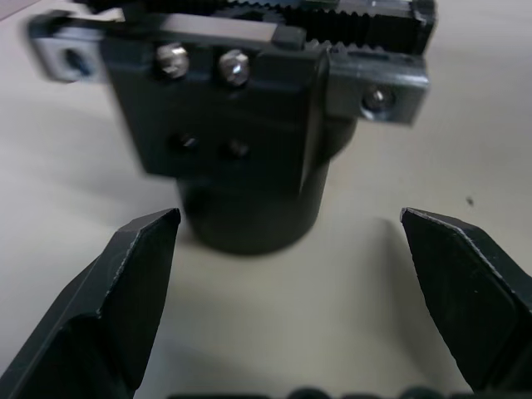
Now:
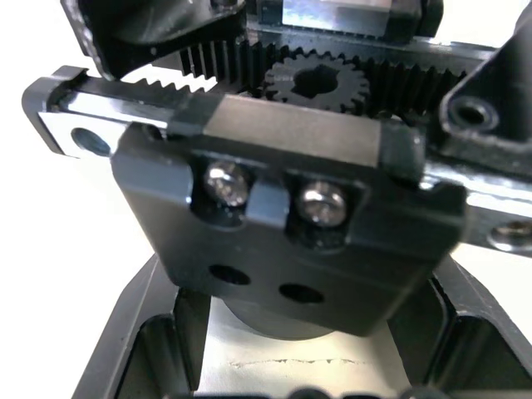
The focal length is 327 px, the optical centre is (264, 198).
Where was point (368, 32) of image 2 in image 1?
out of view
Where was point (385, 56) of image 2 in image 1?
moved
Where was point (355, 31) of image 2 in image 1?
out of view
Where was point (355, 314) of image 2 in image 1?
on the gripper
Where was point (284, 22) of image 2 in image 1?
out of view
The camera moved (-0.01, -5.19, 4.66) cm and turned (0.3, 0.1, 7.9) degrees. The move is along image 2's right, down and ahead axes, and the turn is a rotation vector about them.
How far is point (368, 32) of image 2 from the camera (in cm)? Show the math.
Same point in image 1: out of view, so can't triangulate
Estimated depth ≈ 6.2 cm
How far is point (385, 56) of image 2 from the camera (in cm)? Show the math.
Same point in image 1: it moved, so can't triangulate
Estimated depth ≈ 6.0 cm
